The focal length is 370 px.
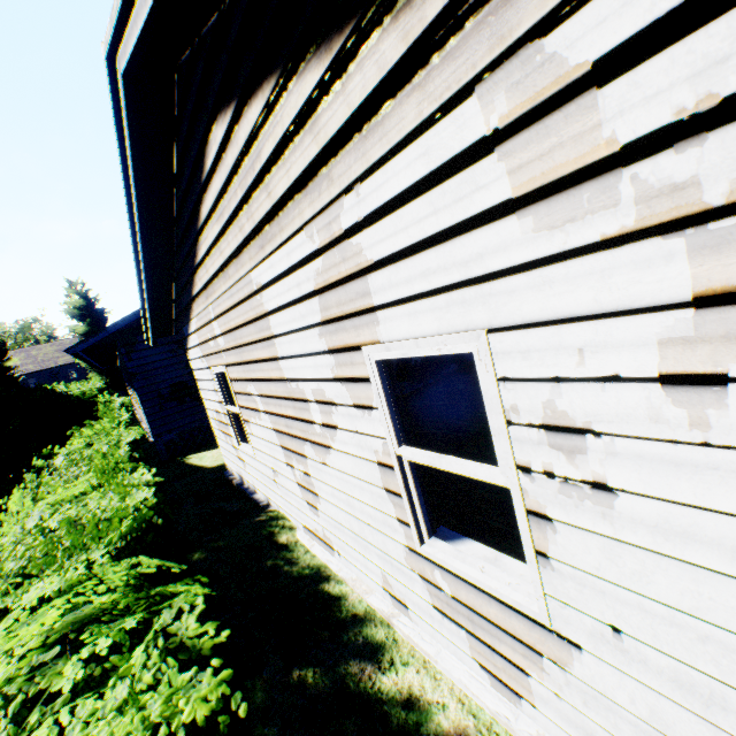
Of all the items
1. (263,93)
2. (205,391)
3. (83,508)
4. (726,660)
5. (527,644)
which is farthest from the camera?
(205,391)

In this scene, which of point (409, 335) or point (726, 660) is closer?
point (726, 660)

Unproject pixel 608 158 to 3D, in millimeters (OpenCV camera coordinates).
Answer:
(746, -650, 1140)

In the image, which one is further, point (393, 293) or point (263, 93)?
point (263, 93)

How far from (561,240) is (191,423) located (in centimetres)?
1356

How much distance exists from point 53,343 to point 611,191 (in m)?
81.2

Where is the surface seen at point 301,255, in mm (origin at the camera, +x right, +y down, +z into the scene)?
(-512, -868, 2848)

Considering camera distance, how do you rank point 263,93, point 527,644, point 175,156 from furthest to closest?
point 175,156, point 263,93, point 527,644

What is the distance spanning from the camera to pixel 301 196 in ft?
8.51

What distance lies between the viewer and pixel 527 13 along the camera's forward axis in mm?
1196

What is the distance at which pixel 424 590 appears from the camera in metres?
2.89

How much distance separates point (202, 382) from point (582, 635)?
770 cm

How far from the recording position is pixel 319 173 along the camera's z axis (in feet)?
7.72

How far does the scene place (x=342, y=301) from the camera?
2.59m

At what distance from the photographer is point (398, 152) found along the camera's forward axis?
179 cm

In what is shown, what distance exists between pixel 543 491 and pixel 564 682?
1.17m

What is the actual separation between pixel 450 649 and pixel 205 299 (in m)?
5.27

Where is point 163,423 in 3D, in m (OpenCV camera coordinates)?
(-6.83, 1.87, 12.32)

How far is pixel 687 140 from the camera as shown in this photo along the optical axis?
993 millimetres

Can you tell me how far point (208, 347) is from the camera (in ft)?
21.1

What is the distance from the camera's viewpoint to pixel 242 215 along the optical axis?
354 cm

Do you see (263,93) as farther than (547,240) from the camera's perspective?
Yes

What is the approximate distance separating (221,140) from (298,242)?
1509mm
